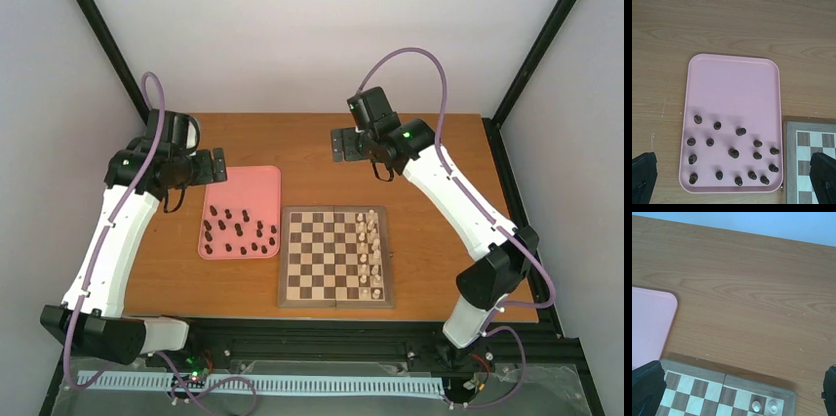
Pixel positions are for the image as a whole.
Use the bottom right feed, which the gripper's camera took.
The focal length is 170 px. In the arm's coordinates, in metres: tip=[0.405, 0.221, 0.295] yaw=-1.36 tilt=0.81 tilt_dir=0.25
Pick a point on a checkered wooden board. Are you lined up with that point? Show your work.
Checkered wooden board: pixel (734, 380)
Where the gripper would land if lowered straight down: (750, 376)
Error right in the picture ≈ -0.030 m
Error up in the picture ≈ -0.008 m
Picture right, in the arm's axes = (cos(yaw), sin(yaw)) = (cos(-1.36), sin(-1.36)) = (0.209, -0.978)
Picture up, in the arm's axes = (-sin(yaw), cos(yaw)) = (0.978, 0.209)
Move = error right · picture right + error up · picture up = -0.030 · (0.209, -0.978) + (-0.008) · (0.978, 0.209) = (-0.014, 0.028) m
Target = tip + move = (0.405, 0.221) + (-0.014, 0.028) = (0.391, 0.249) m
Length of the move = √((-0.014)² + 0.028²) = 0.031 m
Lined up (within 0.02 m)? 0.031 ≥ 0.02, so no
